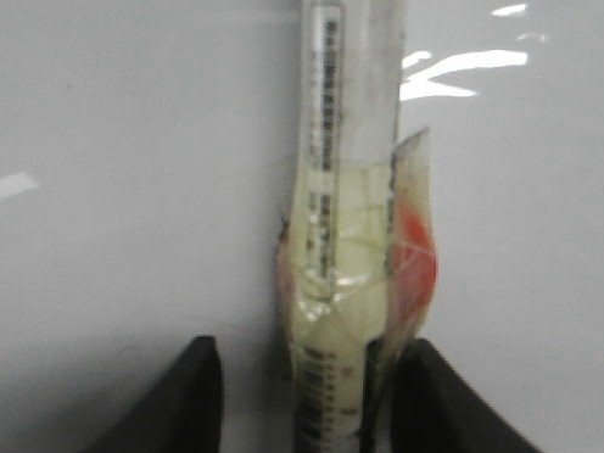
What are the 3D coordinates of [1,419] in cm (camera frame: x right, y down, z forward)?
(-6.2, 4.0, 12.7)

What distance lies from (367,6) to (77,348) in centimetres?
8.8

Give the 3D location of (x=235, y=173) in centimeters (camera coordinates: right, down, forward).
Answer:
(-1.3, -1.0, 11.5)

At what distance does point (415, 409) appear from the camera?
0.319 ft

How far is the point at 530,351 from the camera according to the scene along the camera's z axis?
127mm

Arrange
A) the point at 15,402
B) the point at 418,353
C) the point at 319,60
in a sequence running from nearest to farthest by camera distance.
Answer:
the point at 319,60 < the point at 418,353 < the point at 15,402

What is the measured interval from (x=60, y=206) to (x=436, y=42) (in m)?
0.08

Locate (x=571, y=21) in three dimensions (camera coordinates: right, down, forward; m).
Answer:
(0.049, -0.037, 0.108)

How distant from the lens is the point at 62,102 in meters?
0.11

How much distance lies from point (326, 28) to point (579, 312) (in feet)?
0.27

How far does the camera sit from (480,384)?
0.421 ft

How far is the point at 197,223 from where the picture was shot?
117 mm

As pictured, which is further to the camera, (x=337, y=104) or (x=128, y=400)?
(x=128, y=400)

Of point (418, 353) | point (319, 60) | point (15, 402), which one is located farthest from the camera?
point (15, 402)

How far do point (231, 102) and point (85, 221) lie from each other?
3.6cm

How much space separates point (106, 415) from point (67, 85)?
0.221 feet

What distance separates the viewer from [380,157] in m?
0.09

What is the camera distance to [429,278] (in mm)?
108

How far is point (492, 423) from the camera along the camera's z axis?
8.5 centimetres

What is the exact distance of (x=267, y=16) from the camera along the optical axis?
10.7cm

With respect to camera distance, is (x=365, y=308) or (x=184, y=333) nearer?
(x=365, y=308)

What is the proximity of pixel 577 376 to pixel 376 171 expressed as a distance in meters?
0.07

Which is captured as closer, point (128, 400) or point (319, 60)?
point (319, 60)
